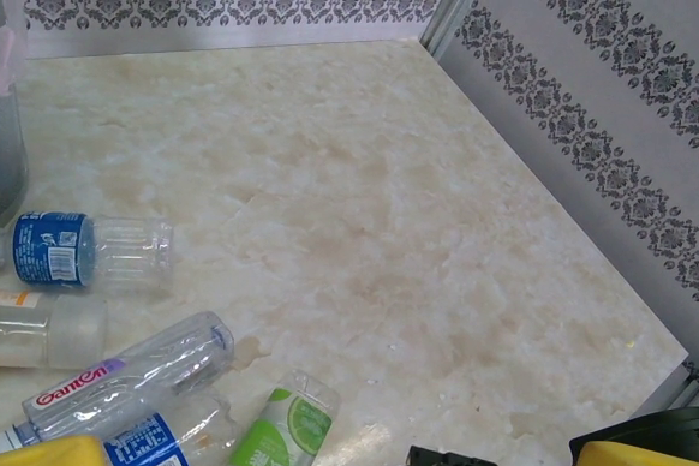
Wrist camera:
> If a wipe transition reveals the image starting from the right edge, is the gripper revealed before or after the blue-labelled bottle seen at (69, 249)?
Before.
> Which way should the camera turn, right or left, for the blue-labelled bottle seen at (69, 249) to leave the frame before whatever is at the centre of the current view does?
Right.
